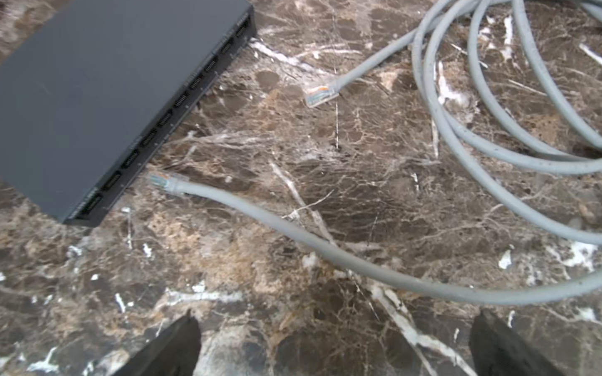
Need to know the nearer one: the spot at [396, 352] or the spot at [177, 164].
The spot at [396, 352]
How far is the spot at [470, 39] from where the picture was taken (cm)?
About 17.5 cm
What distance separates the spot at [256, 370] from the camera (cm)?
About 15.4 cm
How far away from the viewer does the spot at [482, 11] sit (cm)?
About 17.5 cm
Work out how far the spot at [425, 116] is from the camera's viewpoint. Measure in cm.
About 17.7 cm
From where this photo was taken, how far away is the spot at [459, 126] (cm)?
About 14.8 cm
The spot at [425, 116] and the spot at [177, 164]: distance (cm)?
About 16.2 cm
